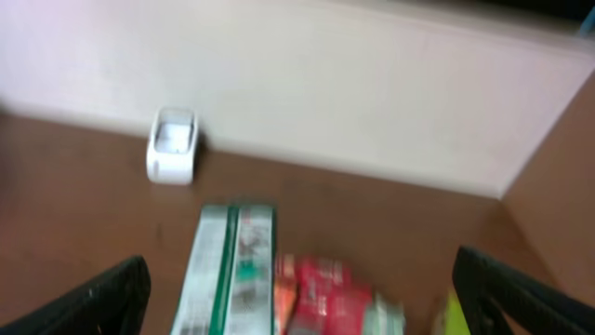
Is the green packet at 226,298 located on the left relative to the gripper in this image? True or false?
true
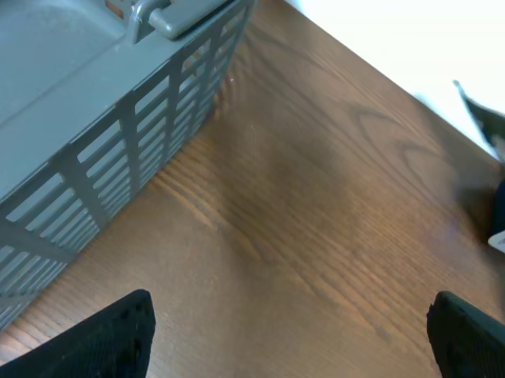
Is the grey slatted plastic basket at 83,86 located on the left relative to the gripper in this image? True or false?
true
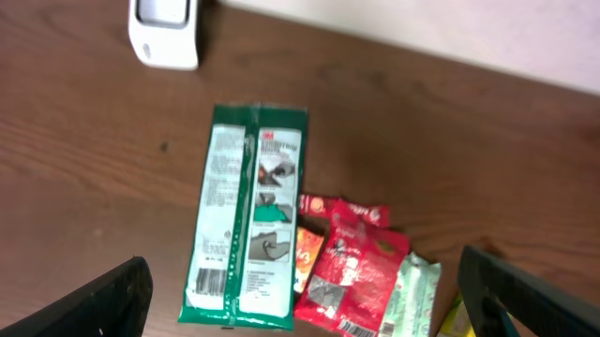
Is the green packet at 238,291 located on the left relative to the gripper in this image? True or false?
true
